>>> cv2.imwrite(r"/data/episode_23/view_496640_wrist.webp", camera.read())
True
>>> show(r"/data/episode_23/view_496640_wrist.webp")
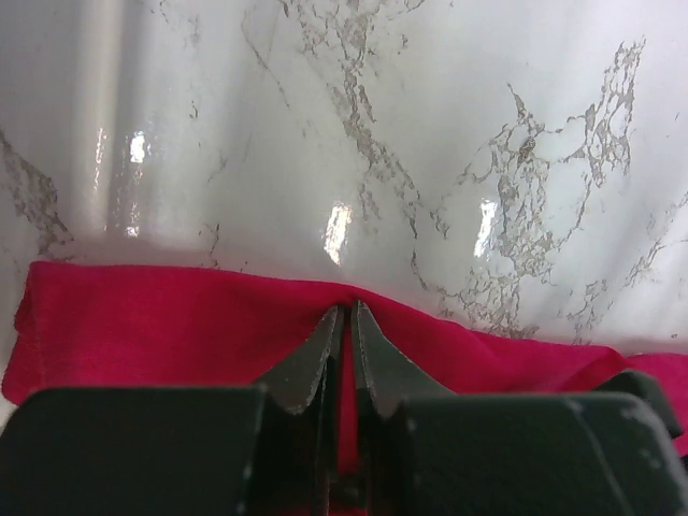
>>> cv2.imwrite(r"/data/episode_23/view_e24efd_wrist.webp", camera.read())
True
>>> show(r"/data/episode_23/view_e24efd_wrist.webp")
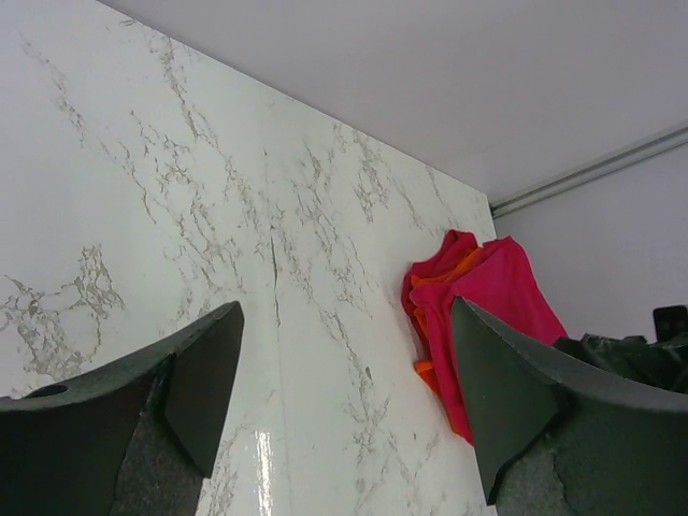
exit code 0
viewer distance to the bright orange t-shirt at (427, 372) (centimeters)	50.4
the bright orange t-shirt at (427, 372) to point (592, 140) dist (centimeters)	47.4
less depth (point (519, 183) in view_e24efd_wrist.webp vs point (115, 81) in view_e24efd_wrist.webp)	point (115, 81) in view_e24efd_wrist.webp
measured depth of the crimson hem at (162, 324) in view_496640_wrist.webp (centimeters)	12.9
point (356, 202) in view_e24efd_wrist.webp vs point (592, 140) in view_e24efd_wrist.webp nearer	point (356, 202) in view_e24efd_wrist.webp
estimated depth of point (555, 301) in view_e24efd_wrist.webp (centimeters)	76.9
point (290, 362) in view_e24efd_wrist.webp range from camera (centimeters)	37.9
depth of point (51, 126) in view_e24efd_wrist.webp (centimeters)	29.5
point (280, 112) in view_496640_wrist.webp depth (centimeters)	12.4
